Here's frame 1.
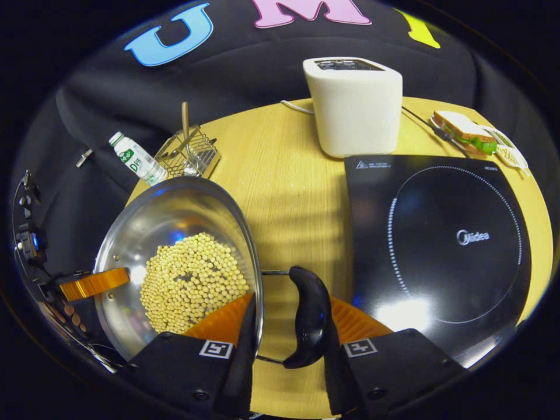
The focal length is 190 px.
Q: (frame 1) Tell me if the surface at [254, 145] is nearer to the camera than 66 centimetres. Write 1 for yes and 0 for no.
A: 1
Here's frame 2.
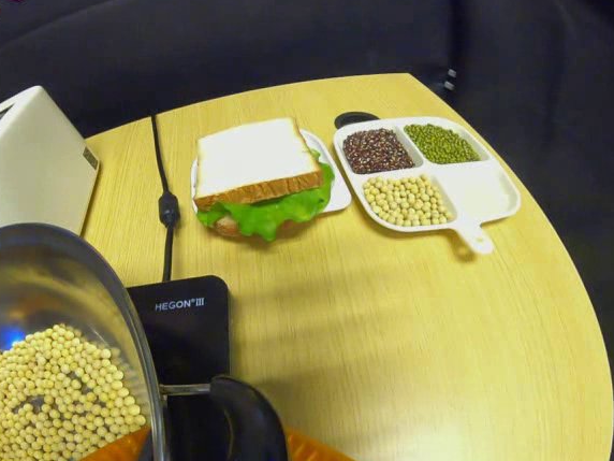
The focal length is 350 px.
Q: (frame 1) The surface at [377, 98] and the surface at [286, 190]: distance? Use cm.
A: Roughly 20.1 centimetres in a straight line.
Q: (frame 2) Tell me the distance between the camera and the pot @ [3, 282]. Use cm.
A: It's roughly 16.0 centimetres from the lens.
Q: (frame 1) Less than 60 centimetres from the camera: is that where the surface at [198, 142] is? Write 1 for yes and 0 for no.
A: 1
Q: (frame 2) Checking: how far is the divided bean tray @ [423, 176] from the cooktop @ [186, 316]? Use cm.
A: Just about 23.4 centimetres.
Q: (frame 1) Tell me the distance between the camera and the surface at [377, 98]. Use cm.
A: I'd say 16.7 centimetres.
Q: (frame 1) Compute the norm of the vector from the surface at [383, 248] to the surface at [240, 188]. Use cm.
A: Straight line: 24.8 centimetres.
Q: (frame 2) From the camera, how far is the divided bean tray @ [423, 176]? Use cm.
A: Estimated at 29.5 centimetres.
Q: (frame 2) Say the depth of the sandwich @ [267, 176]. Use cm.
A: The camera is 26.1 centimetres from the sandwich @ [267, 176].
